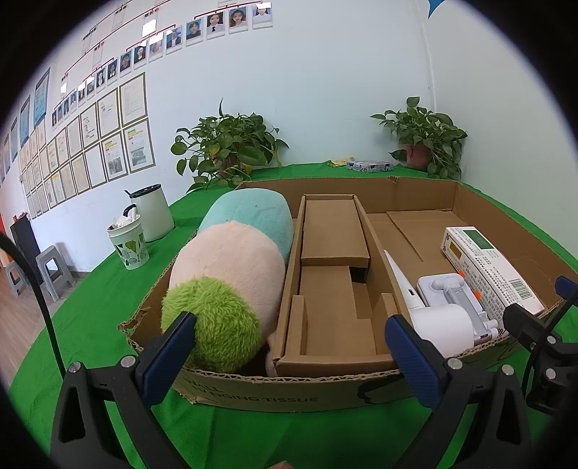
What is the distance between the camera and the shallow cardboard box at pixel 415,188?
Close to 39.4 centimetres.
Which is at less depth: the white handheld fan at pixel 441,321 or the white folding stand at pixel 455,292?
The white handheld fan, it seems.
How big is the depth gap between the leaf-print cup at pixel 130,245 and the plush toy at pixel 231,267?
Around 16.9 centimetres, I think.
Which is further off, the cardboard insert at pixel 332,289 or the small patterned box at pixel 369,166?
The small patterned box, it's more distant.
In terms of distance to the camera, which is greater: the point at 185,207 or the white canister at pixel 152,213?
The more distant is the point at 185,207.
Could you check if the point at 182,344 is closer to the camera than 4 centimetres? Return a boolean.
False
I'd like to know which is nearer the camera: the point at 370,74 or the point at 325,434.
The point at 325,434 is closer to the camera.
